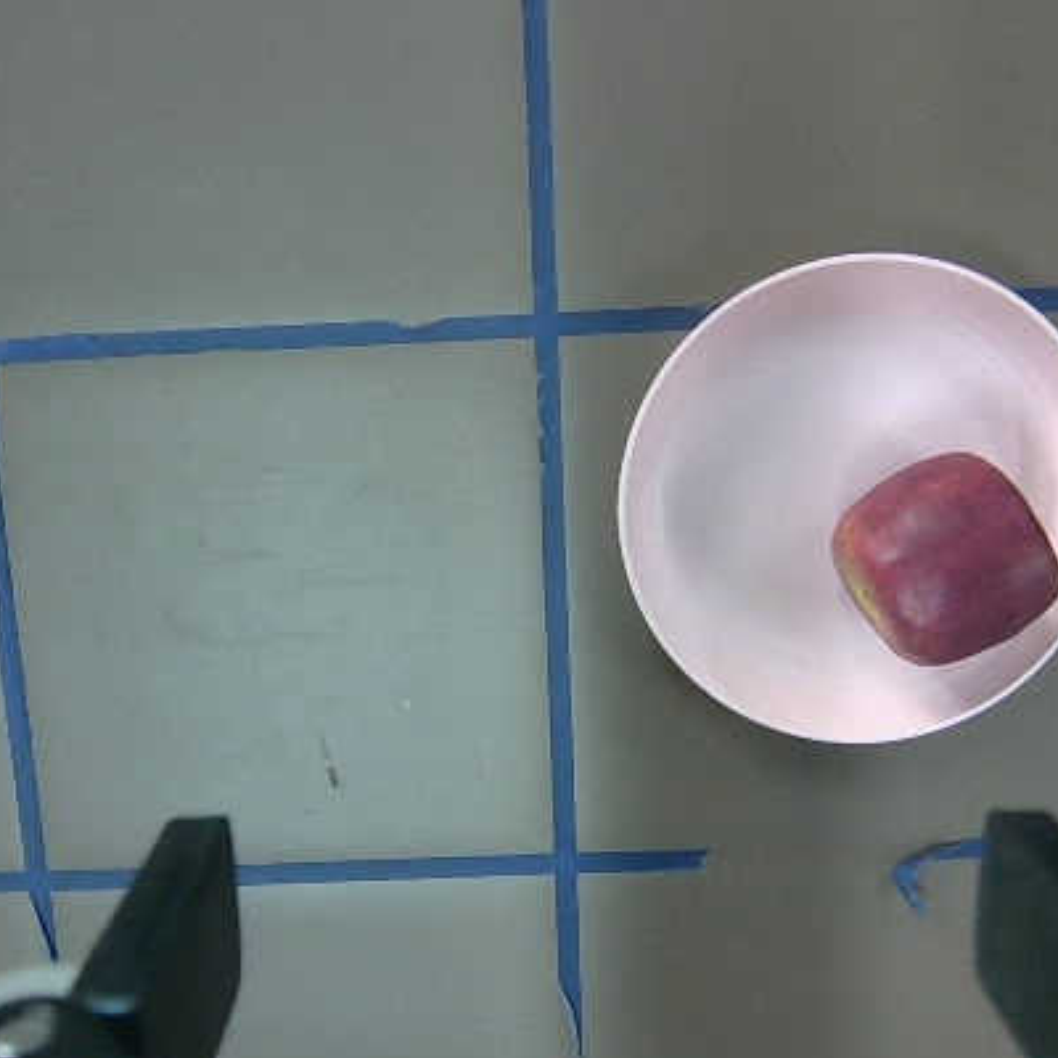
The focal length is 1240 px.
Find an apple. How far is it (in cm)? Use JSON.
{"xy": [948, 559], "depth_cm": 43.6}
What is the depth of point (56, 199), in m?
0.494
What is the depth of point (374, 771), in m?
0.535
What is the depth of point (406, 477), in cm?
51.1
